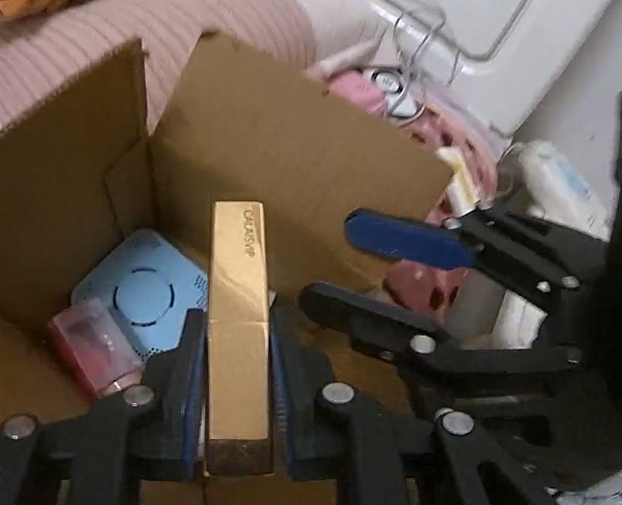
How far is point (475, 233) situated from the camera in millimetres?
170

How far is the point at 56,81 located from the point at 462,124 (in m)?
0.452

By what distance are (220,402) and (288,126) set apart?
0.419ft

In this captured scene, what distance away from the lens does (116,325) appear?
204 millimetres

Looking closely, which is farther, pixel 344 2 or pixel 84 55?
pixel 344 2

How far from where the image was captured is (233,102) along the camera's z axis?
0.180 meters

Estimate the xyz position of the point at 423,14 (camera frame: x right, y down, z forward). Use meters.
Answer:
(0.160, -0.299, 0.433)

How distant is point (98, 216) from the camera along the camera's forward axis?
0.199 metres

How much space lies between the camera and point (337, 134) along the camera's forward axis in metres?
0.174

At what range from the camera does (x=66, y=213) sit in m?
0.169

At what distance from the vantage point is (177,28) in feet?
0.900

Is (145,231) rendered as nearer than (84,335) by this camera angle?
No

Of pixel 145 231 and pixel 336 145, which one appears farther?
pixel 145 231

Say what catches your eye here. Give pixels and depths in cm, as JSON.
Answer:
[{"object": "open cardboard box", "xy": [31, 198], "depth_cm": 13.9}, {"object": "long gold box", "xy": [238, 315], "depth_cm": 11.0}]

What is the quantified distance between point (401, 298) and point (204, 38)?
0.258 meters

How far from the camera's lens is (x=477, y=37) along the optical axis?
16.53 inches

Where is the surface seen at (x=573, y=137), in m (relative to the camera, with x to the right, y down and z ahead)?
(0.435, -0.167, 0.519)
